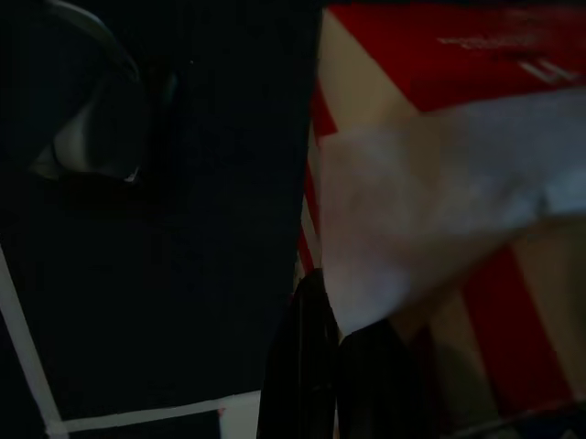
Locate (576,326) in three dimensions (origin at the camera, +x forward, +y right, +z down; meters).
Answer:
(0.073, 0.056, 0.022)

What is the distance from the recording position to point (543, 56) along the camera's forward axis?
0.100 meters

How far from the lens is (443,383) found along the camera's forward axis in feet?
0.261

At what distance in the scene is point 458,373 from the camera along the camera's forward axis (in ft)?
0.260

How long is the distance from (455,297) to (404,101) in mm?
45

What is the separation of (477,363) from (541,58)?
0.268ft

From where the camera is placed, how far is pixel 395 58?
10.1 cm

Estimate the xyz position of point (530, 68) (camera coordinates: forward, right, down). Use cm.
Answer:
(9.5, 6.1, -3.8)

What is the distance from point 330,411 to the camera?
6.9 cm

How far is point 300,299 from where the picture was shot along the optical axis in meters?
0.076

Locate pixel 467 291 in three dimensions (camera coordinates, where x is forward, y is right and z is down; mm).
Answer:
(80, 38, 16)

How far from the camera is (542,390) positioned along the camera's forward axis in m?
0.073

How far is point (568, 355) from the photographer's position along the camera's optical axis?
2.87 inches

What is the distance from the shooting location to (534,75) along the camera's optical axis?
91mm
